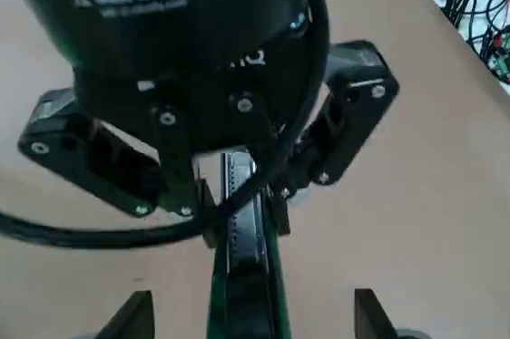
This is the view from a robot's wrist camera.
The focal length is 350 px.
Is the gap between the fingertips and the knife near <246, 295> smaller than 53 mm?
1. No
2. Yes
2. Yes
